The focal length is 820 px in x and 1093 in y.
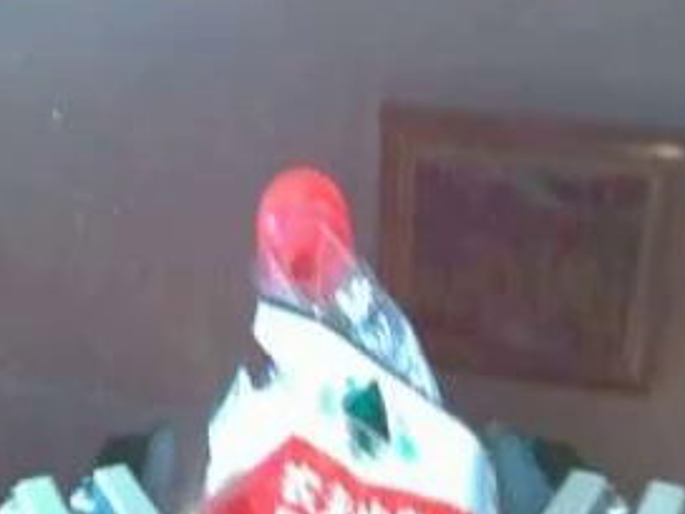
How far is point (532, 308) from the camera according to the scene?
34.6 cm

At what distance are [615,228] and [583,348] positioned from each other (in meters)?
0.069

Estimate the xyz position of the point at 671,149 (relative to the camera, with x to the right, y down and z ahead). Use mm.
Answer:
(165, -42, 423)

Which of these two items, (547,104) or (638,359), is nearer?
(638,359)

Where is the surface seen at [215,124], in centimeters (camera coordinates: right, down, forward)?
(-6.9, -5.4, 43.7)

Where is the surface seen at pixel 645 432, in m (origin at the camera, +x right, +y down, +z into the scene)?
(0.108, 0.046, 0.303)

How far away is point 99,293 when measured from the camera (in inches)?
13.69

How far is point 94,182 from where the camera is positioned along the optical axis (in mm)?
401

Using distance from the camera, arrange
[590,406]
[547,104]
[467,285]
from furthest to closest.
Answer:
[547,104], [467,285], [590,406]

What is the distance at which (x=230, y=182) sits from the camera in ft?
1.324

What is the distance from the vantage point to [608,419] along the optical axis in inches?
12.08

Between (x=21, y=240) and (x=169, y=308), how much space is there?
86mm

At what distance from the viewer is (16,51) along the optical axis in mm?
491

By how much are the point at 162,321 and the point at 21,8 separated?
28.1cm

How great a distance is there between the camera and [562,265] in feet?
1.194

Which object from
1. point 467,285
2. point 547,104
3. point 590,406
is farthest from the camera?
point 547,104

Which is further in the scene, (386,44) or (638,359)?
(386,44)

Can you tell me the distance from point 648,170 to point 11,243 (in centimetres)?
30.8

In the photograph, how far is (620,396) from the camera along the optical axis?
31.5 centimetres

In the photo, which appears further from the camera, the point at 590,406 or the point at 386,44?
the point at 386,44

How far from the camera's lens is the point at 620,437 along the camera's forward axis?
302 mm

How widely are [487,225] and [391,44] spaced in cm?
15.0

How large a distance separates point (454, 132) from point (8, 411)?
24.4cm
